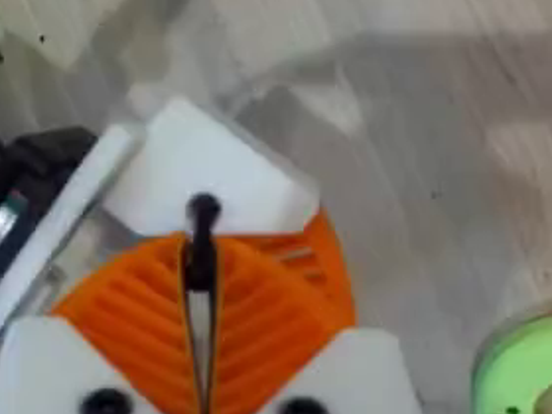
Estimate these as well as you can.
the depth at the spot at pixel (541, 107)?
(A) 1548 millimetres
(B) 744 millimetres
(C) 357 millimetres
C

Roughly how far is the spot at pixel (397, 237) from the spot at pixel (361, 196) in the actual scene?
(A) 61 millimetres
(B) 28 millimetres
B

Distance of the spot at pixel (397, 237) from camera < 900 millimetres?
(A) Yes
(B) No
A

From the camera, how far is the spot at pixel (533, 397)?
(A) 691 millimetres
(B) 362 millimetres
B

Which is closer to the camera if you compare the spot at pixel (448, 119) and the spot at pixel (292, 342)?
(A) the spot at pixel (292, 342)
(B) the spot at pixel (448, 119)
A

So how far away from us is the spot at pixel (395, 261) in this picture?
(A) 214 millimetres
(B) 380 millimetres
B

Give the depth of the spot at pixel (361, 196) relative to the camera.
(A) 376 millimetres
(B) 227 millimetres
A

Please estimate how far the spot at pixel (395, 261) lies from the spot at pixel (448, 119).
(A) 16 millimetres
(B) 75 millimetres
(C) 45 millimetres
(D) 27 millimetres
B

